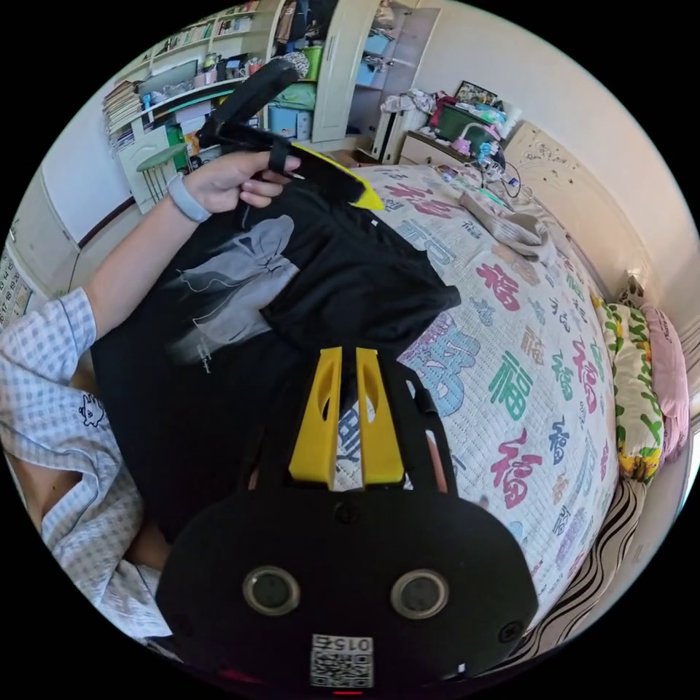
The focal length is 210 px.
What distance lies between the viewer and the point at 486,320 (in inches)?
15.38

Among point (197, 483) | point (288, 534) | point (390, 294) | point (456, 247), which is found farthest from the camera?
point (456, 247)

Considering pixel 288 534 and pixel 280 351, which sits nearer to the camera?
pixel 288 534

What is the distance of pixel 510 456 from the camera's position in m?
0.294

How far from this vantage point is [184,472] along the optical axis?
0.215m

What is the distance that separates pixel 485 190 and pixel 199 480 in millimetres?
1705

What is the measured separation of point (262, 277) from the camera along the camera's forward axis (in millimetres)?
340

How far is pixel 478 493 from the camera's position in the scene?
260 millimetres

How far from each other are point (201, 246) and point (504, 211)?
1.363 meters

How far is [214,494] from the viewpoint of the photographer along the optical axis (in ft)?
0.703

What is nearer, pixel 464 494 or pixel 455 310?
pixel 464 494

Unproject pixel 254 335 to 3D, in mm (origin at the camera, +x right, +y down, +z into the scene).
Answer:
(-150, -32, 302)

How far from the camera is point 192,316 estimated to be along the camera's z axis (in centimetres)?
29.6

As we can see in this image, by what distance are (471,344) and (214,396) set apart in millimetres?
453

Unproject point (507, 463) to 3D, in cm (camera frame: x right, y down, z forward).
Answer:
(30.1, 20.6, 28.9)

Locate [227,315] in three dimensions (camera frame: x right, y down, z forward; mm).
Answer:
(-205, -67, 306)

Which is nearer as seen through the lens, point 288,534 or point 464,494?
point 288,534

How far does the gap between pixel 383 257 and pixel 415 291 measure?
0.337ft

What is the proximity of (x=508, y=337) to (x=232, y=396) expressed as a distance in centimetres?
55.1

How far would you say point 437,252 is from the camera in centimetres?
45.1

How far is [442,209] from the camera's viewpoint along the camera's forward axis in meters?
0.562

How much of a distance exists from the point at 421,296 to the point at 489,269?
1.091 feet

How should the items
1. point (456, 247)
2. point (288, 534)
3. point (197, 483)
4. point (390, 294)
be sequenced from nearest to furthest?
point (288, 534), point (197, 483), point (390, 294), point (456, 247)
